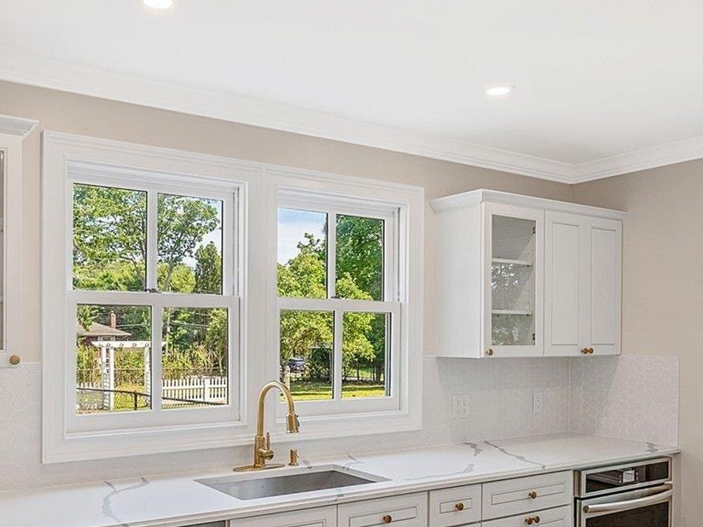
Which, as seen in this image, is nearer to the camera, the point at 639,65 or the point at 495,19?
the point at 495,19

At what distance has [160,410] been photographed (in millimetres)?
3080

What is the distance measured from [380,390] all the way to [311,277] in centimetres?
73

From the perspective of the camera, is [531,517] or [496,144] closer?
[531,517]

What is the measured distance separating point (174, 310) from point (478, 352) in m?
1.60

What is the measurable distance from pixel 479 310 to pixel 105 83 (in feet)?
6.96

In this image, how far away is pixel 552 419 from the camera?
4619 millimetres

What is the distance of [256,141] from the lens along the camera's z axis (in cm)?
342

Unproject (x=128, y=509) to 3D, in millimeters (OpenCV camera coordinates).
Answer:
(-763, 840, 2362)

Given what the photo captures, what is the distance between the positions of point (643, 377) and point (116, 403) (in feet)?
9.81

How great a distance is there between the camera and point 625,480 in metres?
3.88

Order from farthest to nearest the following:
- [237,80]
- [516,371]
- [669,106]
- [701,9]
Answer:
[516,371]
[669,106]
[237,80]
[701,9]

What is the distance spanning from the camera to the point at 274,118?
136 inches

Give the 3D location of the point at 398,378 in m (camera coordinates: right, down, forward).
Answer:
(0.23, 0.62, 3.93)

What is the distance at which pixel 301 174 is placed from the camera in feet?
11.6

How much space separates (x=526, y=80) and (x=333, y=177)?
0.97 m

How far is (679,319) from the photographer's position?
4268 millimetres

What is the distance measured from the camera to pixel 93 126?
2.91 metres

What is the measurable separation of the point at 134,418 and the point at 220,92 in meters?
1.45

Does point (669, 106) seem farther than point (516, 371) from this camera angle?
No

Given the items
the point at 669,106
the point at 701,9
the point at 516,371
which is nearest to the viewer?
the point at 701,9

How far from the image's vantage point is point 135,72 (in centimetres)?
293

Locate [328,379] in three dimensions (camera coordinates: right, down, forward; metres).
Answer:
(-0.13, 0.60, 3.69)
